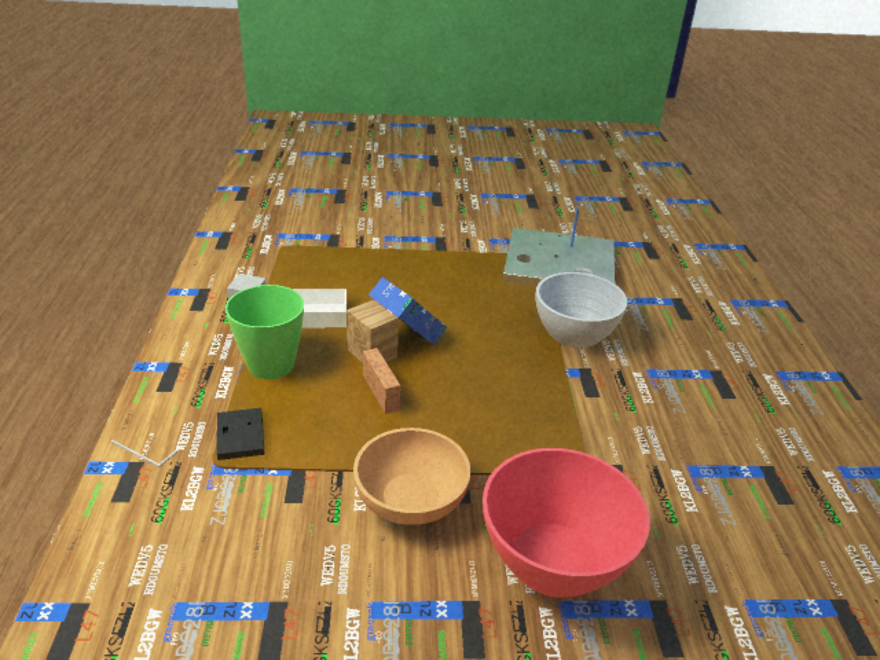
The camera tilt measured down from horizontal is 35°.
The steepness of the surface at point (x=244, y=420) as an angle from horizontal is 1°.
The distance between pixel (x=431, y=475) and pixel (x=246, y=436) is 0.198 metres.
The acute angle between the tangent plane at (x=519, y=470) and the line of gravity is 15°.
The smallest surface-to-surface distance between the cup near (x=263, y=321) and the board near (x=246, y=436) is 0.056 metres.
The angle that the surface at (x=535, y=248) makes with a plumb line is 90°.
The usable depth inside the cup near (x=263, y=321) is 0.081 metres.
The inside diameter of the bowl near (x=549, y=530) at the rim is 0.136 metres.
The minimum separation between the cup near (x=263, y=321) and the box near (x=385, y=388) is 0.075 metres.
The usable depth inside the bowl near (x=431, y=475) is 0.037 metres.
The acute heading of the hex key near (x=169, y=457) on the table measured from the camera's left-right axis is 29°.
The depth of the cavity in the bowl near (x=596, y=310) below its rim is 0.056 metres.
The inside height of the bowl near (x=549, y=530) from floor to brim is 0.068 metres.
